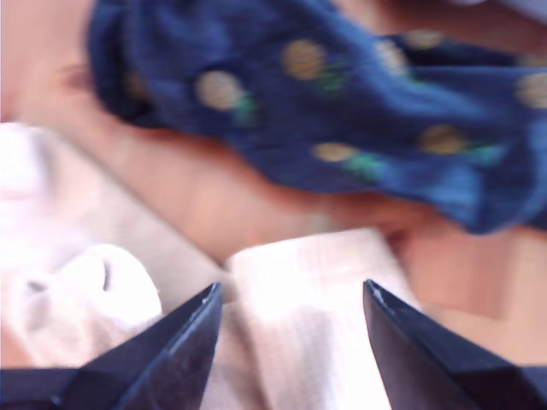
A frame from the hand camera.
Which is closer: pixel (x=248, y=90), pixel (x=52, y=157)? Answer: pixel (x=248, y=90)
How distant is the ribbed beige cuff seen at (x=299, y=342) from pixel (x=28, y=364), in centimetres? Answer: 11.6cm
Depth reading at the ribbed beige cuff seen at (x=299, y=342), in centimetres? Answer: 12.8cm
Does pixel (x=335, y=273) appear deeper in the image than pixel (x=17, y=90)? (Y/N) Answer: N
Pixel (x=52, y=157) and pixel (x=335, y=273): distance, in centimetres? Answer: 13.1cm
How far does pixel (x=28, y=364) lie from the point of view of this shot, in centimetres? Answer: 15.9cm
